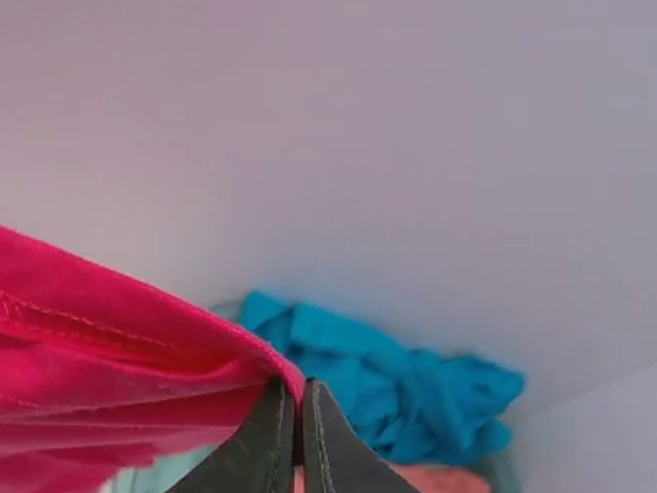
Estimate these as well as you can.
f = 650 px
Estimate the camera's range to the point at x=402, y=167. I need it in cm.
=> About 43.4 cm
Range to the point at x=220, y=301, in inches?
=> About 23.0 in
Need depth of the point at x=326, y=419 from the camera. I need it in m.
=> About 0.112 m
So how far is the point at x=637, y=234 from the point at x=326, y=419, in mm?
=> About 391 mm
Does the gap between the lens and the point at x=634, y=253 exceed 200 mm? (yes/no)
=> Yes
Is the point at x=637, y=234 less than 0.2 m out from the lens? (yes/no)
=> No
